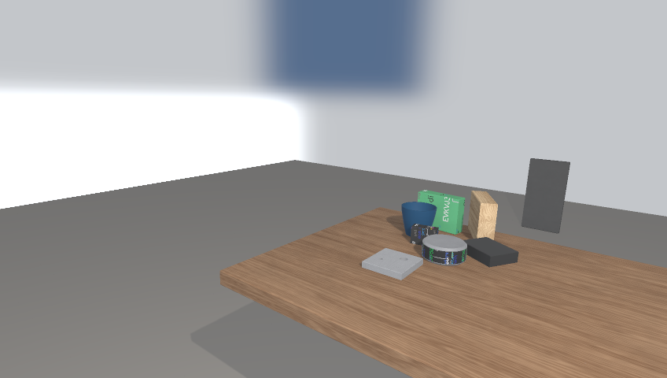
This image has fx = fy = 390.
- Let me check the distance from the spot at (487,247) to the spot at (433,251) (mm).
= 118
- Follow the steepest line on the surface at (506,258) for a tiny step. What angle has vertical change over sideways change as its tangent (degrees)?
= 90
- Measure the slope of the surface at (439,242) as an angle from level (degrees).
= 0
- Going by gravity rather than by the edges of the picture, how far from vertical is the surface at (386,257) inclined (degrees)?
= 90
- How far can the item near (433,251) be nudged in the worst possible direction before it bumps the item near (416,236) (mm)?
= 9
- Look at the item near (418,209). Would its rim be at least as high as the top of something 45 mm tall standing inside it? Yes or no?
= Yes.
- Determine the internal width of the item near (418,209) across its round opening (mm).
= 76
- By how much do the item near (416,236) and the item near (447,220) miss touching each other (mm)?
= 86
